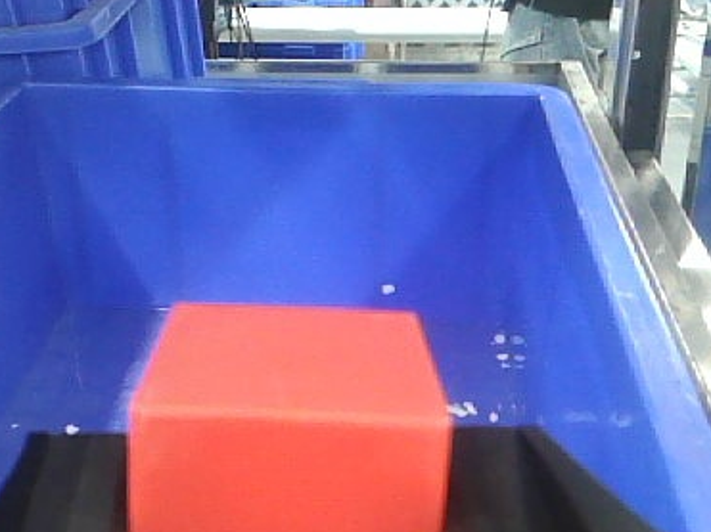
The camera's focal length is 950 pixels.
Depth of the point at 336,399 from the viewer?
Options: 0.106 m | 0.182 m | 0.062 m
0.106 m
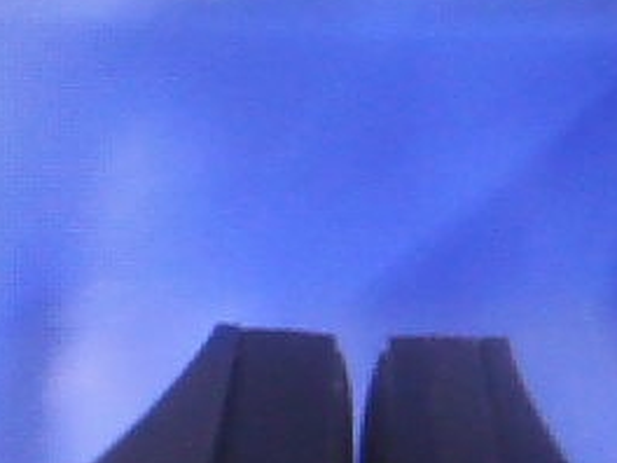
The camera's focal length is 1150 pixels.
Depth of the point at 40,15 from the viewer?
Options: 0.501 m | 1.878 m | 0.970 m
0.501 m
